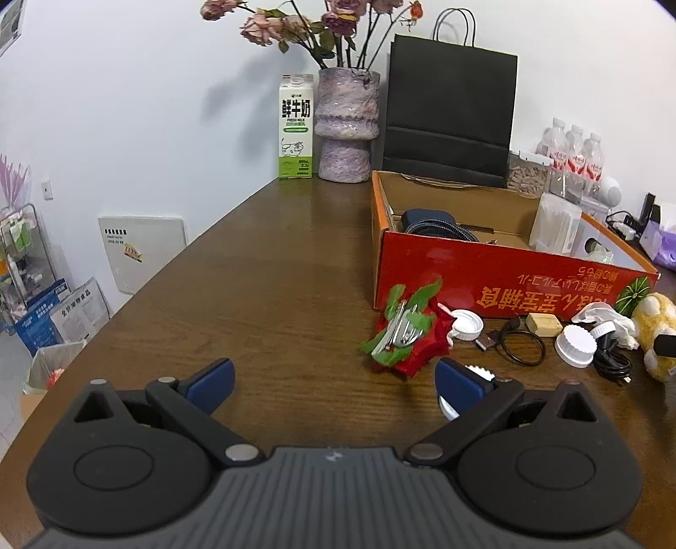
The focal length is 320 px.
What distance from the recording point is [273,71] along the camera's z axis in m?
0.635

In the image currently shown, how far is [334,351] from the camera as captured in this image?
22.7 cm

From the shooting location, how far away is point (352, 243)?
0.388 meters

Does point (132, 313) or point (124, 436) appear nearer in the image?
point (124, 436)

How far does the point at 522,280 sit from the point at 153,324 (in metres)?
0.317

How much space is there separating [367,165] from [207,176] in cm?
46.2

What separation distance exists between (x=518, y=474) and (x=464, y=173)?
63.9 cm

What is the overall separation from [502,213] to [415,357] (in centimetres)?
35.3

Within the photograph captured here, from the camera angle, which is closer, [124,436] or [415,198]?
[124,436]

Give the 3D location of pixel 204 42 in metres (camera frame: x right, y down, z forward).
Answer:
(-0.349, -0.636, 0.603)

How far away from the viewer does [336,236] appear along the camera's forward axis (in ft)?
1.322

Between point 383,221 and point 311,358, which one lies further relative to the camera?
point 383,221

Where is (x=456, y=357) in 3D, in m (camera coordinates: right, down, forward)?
(0.091, 0.056, 0.222)

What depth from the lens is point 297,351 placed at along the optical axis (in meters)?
0.226

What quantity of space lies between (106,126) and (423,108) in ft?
3.211

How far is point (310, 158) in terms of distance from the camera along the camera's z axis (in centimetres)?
65.0

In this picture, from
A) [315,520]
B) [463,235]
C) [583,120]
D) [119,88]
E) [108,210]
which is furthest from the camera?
[108,210]

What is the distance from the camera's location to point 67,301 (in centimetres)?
95.5

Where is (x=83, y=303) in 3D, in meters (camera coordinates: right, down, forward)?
(-1.092, 0.092, 1.042)

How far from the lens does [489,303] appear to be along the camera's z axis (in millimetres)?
250

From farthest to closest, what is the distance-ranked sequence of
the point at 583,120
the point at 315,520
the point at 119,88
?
1. the point at 119,88
2. the point at 583,120
3. the point at 315,520

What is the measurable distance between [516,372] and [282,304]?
0.203 m

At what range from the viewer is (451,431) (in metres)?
0.067
